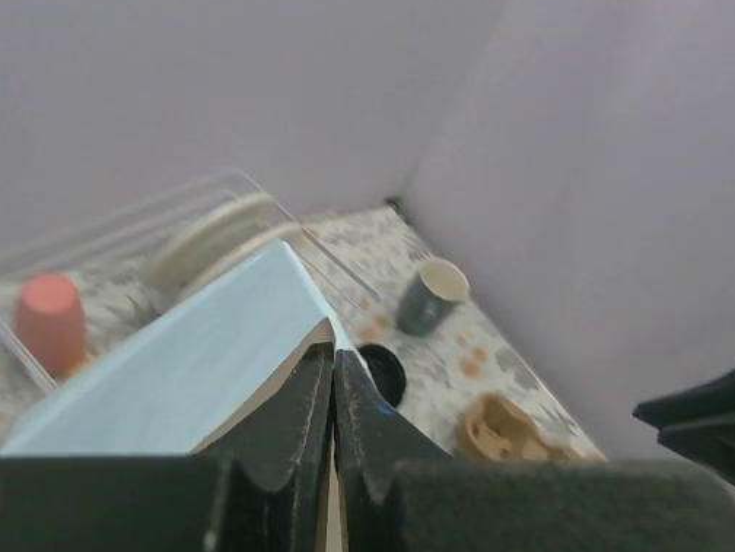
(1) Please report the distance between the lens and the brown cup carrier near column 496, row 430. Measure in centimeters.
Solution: 80.9 cm
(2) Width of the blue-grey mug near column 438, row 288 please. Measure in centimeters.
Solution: 7.2 cm
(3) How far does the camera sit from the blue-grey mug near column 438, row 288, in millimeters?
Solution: 845 mm
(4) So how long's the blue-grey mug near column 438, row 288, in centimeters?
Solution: 13.0 cm
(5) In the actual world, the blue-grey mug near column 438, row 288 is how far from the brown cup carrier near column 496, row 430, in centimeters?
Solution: 21.8 cm
